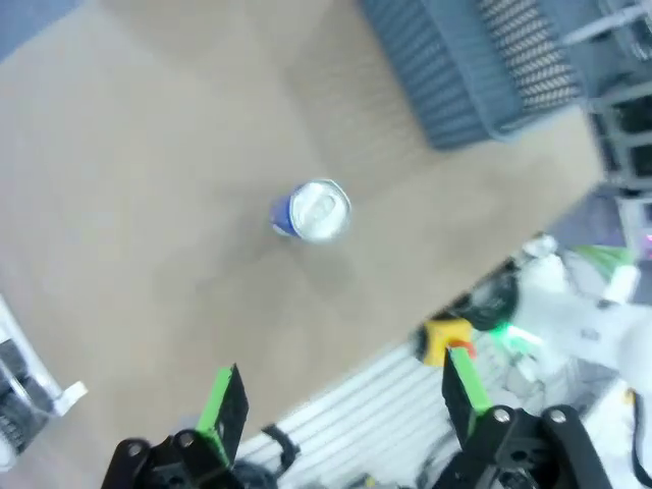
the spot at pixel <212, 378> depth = 407 mm
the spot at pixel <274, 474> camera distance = 570 mm
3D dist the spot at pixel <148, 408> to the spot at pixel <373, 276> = 325 mm
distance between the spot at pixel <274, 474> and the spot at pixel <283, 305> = 355 mm
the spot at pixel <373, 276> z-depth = 457 mm
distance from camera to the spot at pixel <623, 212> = 2052 mm
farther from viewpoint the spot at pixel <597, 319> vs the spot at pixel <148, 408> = the spot at pixel <597, 319>
